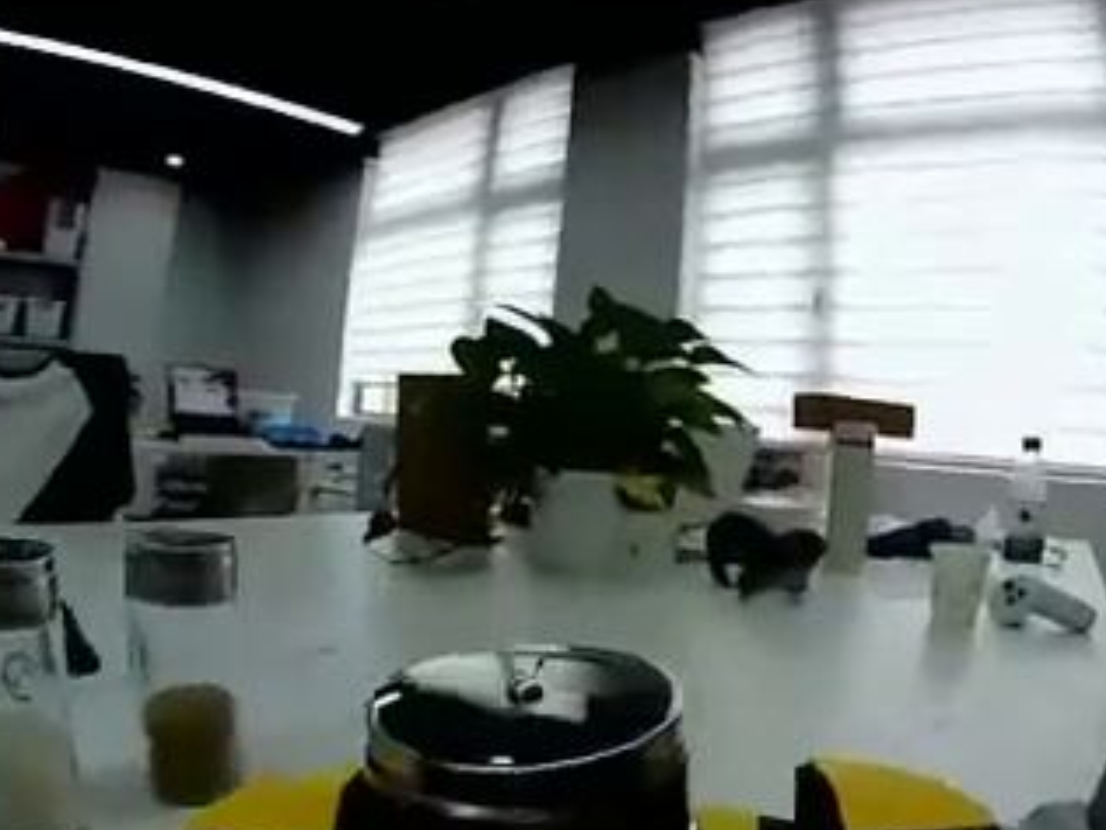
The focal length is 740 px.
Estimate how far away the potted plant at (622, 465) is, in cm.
96.5
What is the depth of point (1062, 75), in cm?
185.8
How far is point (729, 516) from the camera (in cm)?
94.8
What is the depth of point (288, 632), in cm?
56.2
